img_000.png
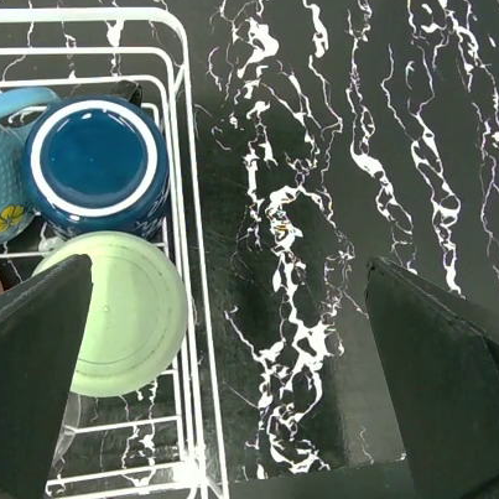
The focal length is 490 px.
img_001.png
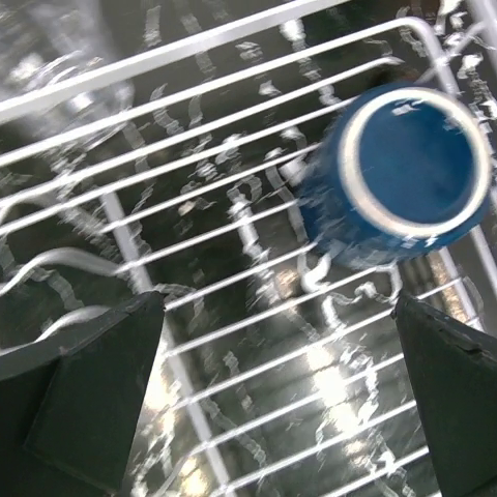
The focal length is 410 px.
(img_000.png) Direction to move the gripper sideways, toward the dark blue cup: left.
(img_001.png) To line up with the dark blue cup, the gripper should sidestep right.
